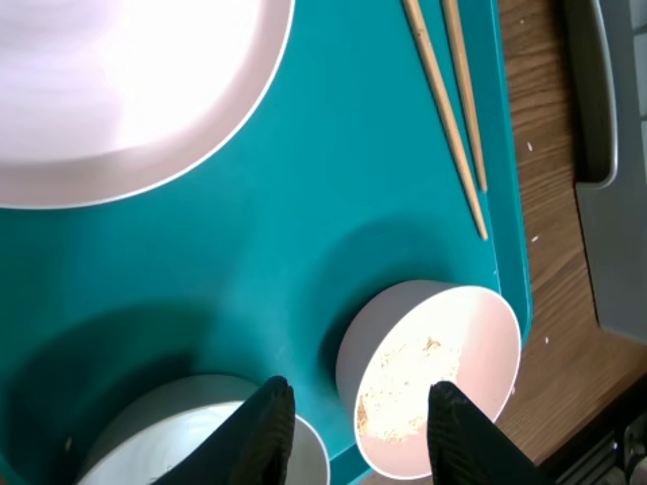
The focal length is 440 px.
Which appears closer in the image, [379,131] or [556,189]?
[379,131]

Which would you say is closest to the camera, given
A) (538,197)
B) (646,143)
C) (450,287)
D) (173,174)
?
(173,174)

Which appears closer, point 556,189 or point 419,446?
point 419,446

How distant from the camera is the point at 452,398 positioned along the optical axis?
0.080 m

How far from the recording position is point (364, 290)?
261mm

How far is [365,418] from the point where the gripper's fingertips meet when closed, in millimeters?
180

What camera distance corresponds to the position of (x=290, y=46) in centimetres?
20.9

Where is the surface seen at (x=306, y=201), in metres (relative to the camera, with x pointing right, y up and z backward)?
(-0.008, 0.021, -0.232)

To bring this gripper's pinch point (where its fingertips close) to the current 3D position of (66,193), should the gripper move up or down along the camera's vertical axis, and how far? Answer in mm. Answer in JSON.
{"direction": "up", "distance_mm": 53}

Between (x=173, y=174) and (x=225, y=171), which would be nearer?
(x=173, y=174)

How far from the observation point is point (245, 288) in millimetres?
230

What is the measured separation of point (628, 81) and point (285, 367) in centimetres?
26.6

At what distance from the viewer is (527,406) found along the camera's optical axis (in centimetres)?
36.6

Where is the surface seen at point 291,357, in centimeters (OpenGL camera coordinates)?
(-1.8, -6.6, -25.2)

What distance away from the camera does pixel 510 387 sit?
267 millimetres

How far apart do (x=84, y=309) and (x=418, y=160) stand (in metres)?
0.186

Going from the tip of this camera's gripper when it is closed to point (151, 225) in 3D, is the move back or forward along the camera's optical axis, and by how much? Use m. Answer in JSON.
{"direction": "forward", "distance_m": 0.110}

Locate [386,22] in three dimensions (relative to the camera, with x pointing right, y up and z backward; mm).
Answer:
(33, 114, -224)

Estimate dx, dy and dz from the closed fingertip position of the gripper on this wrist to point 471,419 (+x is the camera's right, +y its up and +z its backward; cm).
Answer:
(1.7, 0.4, 2.4)

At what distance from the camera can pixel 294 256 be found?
0.237 metres

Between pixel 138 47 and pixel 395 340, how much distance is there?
0.199m

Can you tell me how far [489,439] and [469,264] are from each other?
0.240m

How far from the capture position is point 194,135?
195mm

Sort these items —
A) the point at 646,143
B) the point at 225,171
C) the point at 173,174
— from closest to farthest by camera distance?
the point at 173,174
the point at 225,171
the point at 646,143

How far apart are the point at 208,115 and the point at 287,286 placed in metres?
0.095

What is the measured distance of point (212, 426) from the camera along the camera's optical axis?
0.228m

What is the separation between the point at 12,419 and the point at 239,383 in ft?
0.311
